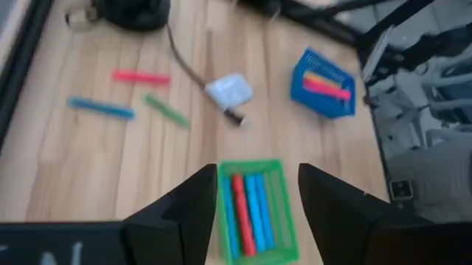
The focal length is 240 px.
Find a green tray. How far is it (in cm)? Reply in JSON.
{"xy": [282, 253], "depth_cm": 36.1}
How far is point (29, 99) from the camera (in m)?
0.310
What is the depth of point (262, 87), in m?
0.501
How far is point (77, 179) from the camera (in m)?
0.306
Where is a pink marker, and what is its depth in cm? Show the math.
Pixel: (122, 76)
Edges: (113, 74), (170, 80)
Span in pixels = sqrt((170 - 113)^2 + (80 - 74)^2) = 57 px
True span: about 8.7 cm
Depth = focal length * true span / span in pixels = 240 * 8.7 / 57 = 36.6 cm
